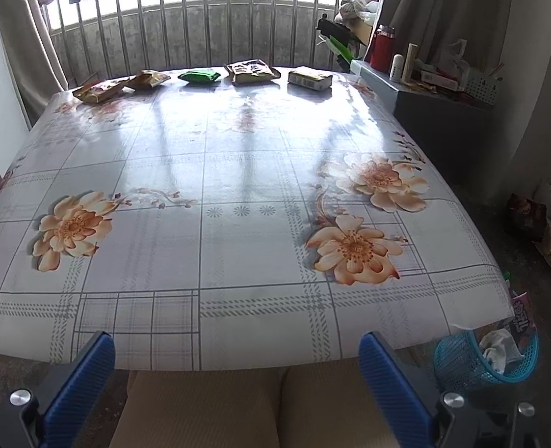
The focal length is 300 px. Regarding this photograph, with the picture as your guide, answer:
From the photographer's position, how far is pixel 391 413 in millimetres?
79

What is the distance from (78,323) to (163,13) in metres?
2.099

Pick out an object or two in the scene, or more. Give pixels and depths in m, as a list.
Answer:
- metal railing [207, 20]: 1.657 m
- brown snack bag [251, 71]: 0.536 m
- flat yellow-red wrapper [97, 91]: 0.480 m
- green packet [200, 76]: 0.515 m
- crumpled orange-brown wrapper [148, 78]: 0.491 m
- small pale box [310, 78]: 0.520 m

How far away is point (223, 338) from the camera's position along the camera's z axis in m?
0.194

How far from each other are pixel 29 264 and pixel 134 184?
140mm

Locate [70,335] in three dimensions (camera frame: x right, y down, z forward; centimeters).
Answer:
(-15.0, 8.0, 17.4)

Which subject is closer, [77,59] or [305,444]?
[305,444]

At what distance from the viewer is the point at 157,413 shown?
20.7cm

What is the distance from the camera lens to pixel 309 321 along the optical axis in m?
0.209

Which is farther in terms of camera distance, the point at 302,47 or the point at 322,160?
the point at 302,47

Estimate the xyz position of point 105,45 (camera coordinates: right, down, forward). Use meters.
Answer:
(-1.119, -1.295, 1.591)

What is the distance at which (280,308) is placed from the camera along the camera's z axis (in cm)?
21.4

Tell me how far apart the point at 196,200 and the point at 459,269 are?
0.881 feet

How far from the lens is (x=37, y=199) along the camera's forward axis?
0.273 meters

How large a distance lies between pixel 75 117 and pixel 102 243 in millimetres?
350

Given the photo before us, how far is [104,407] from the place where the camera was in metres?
0.500

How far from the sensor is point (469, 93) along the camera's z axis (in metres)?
0.950

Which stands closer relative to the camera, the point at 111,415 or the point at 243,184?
the point at 243,184
